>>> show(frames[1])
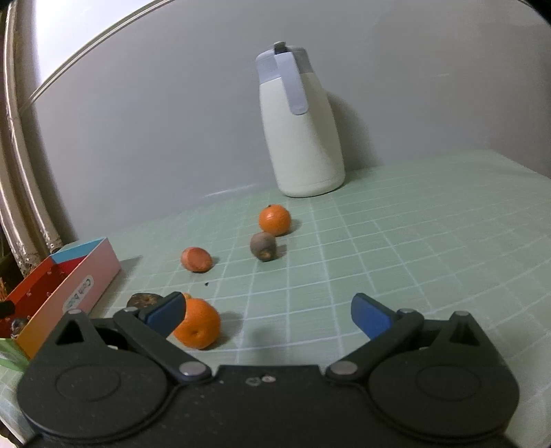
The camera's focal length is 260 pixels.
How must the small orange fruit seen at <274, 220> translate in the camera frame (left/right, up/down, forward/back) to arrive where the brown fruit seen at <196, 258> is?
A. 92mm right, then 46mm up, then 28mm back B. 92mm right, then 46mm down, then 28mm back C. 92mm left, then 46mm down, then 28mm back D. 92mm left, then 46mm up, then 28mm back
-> C
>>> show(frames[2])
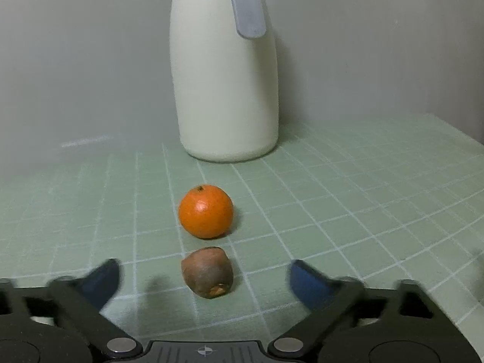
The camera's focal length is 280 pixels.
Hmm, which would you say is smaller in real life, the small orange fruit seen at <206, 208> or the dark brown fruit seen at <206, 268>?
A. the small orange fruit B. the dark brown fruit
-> B
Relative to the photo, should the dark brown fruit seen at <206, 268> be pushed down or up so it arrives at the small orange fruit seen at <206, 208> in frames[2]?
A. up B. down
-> A
